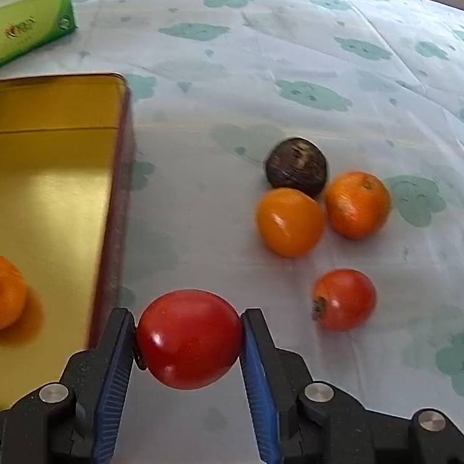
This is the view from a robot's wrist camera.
**Question:** If a radar at the camera scanned the scene, which of the dark brown fruit at pixel (296, 164) or the red tomato at pixel (188, 331) would give the shorter echo delay?
**Answer:** the red tomato

**Question:** In the camera image, which one lacks the other on its right side: the red tomato at pixel (188, 331) or the orange at pixel (289, 217)?
**Answer:** the orange

**Question:** To set a cup at the far right of the pair in the image, next to which object should it go, the dark brown fruit at pixel (296, 164) or the red tomato at pixel (188, 331)?
**Answer:** the dark brown fruit

